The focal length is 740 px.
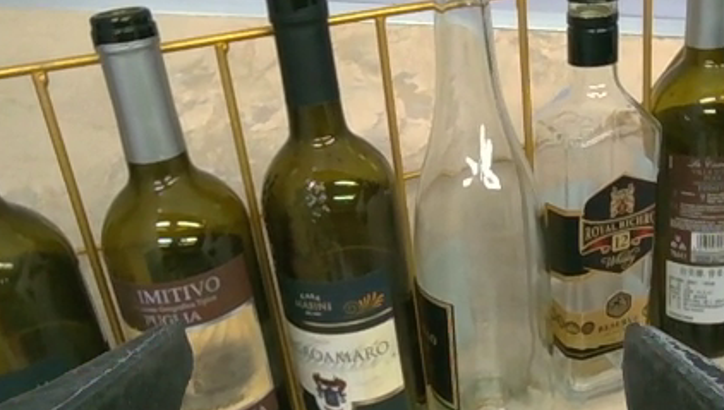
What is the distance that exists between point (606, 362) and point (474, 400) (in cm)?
9.6

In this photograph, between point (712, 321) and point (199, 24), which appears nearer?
point (712, 321)

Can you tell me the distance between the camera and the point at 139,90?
0.348m

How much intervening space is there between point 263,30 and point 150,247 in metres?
0.121

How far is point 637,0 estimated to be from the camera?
2.248ft

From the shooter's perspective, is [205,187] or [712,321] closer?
[205,187]

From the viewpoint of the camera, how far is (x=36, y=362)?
1.197 feet

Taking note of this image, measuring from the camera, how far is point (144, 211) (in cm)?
36.5

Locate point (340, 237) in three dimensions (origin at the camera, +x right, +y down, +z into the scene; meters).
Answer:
(-0.010, 0.017, 0.382)

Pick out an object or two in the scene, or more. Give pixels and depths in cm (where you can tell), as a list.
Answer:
- squarish clear bottle [596, 229]
- wine rack [223, 54]: 38.1 cm

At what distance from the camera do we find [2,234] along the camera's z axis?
35.8 centimetres

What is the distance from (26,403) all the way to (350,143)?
294 millimetres

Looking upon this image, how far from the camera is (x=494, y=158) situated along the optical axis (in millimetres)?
407

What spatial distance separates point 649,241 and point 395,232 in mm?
166

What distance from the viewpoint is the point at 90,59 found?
1.183ft

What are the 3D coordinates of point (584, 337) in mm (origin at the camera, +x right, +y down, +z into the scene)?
(143, 85, 458)

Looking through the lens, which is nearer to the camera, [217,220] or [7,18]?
[217,220]

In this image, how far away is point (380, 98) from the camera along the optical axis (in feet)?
2.043
